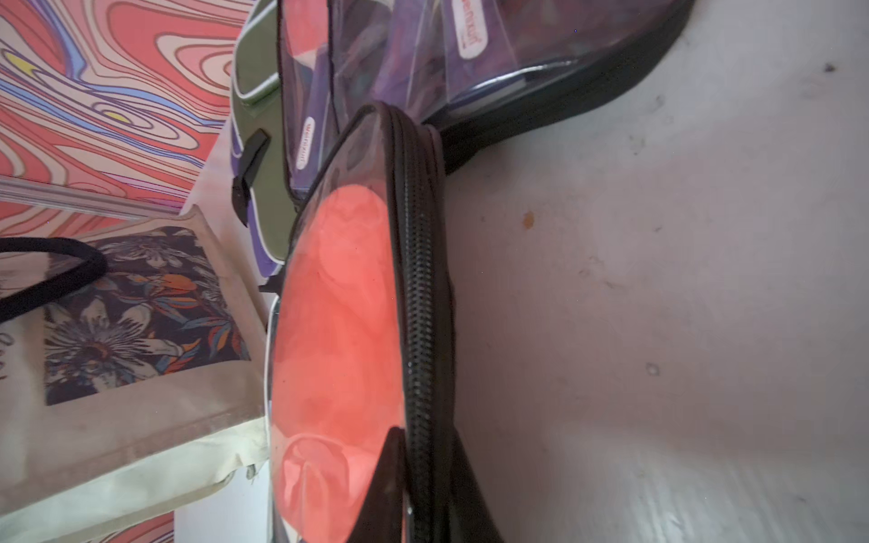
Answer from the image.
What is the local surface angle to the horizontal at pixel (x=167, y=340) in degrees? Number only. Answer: 90
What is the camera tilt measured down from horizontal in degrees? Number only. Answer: 51
